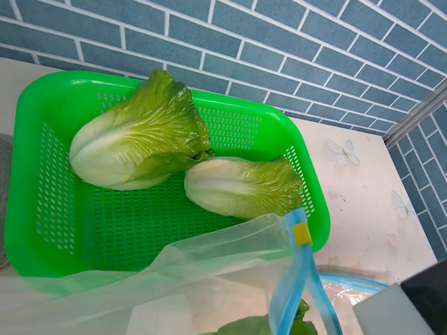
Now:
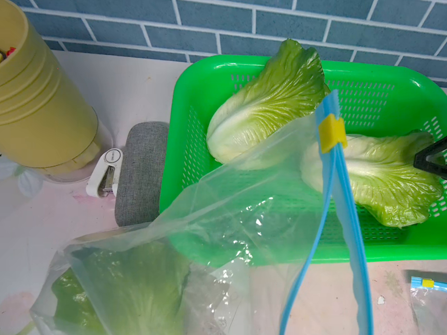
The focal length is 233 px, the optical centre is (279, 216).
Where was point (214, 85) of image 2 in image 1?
[75, 102]
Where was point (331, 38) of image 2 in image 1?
[207, 67]
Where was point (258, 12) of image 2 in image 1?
[127, 30]
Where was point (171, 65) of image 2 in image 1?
[9, 64]
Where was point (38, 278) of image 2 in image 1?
out of view
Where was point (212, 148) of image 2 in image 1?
[78, 168]
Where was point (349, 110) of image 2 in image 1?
[227, 134]
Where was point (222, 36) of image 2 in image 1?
[83, 44]
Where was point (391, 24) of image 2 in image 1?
[258, 66]
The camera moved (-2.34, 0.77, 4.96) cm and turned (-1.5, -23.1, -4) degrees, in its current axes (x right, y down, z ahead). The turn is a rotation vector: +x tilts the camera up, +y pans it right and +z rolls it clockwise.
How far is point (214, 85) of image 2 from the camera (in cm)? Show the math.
In image 1: (75, 102)
Lens distortion: small, but non-square pixels can throw off triangulation
Depth: about 31.4 cm
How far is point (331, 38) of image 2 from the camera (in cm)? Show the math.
In image 1: (207, 67)
Lens distortion: small, but non-square pixels can throw off triangulation
Depth: about 40.2 cm
